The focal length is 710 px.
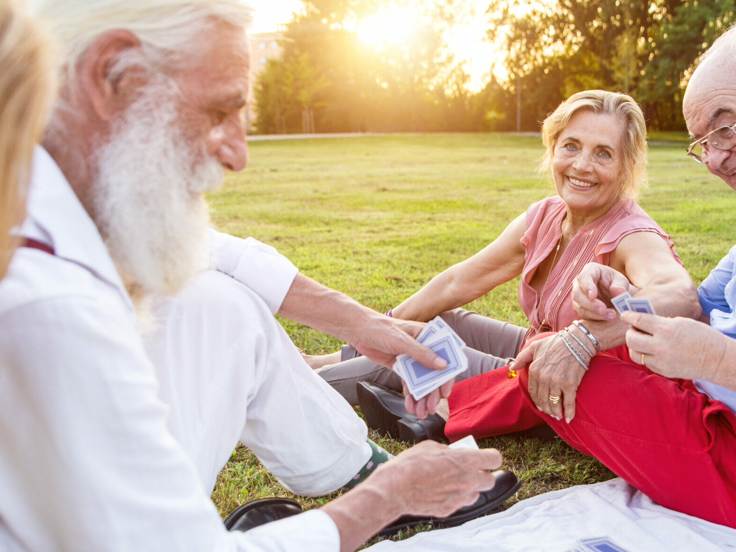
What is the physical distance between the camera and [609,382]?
2321mm

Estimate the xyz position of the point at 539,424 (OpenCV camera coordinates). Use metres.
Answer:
(0.76, 0.66, 3.09)

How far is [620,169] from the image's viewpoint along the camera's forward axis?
10.3 feet

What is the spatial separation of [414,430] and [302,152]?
23.6m

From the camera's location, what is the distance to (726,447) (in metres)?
2.10

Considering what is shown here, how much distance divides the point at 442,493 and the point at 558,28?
139 ft

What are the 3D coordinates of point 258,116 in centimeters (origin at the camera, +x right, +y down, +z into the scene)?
(-649, -964, 4397)

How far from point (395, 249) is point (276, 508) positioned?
18.9 ft

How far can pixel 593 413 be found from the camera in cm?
236

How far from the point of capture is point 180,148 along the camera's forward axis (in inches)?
69.0

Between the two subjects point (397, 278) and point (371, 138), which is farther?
point (371, 138)

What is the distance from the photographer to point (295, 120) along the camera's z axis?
143 feet

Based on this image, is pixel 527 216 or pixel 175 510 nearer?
pixel 175 510

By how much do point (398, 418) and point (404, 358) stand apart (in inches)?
25.9

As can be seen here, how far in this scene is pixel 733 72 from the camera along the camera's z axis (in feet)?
7.00

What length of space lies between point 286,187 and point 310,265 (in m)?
7.60

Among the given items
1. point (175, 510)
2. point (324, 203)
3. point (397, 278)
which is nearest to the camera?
point (175, 510)

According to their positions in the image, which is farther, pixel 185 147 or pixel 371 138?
pixel 371 138

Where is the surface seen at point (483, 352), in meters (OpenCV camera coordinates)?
(0.60, 0.39, 3.61)

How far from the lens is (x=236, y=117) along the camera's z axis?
6.01ft

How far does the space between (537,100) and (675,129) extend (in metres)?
8.69

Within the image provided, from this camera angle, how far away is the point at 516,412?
2910 millimetres

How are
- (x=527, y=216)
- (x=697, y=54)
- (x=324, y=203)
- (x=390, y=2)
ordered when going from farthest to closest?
(x=390, y=2)
(x=697, y=54)
(x=324, y=203)
(x=527, y=216)
